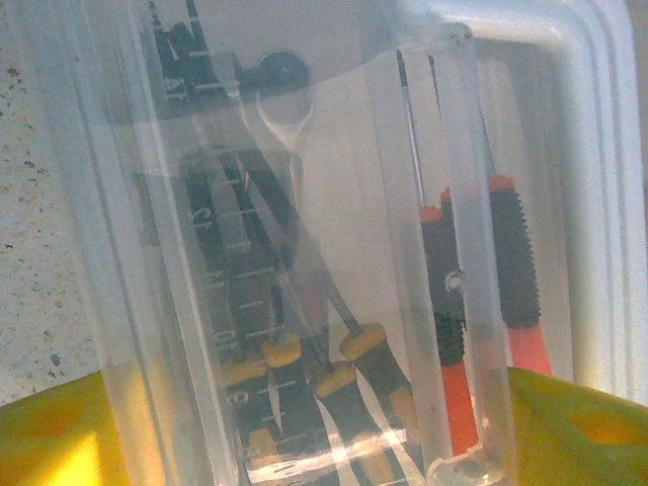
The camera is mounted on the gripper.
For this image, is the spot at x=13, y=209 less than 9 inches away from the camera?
yes
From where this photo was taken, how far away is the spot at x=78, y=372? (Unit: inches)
6.9 inches
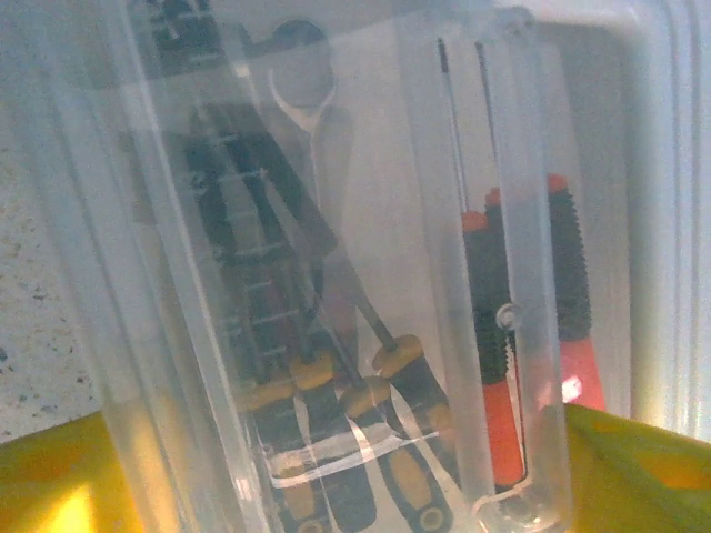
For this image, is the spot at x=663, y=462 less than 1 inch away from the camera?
no
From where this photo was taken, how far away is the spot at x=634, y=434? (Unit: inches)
2.9 inches
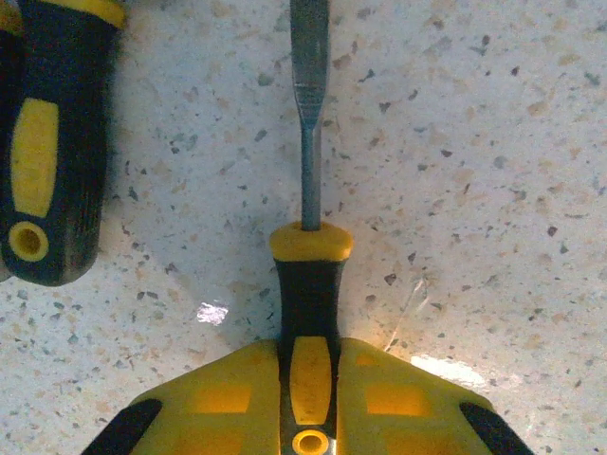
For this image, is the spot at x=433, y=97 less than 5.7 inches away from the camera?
yes
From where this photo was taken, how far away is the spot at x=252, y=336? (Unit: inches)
3.7 inches
